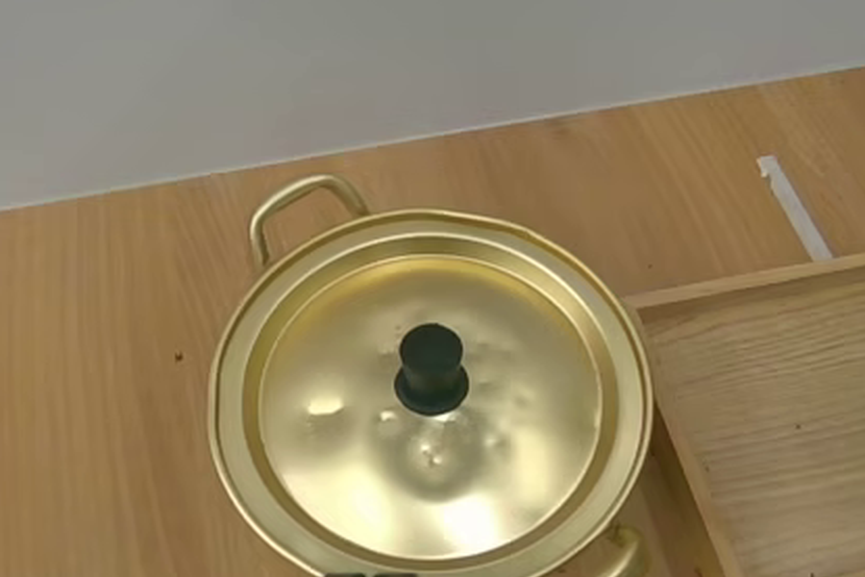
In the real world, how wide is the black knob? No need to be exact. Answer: 23 mm
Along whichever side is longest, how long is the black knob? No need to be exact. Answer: 35 mm
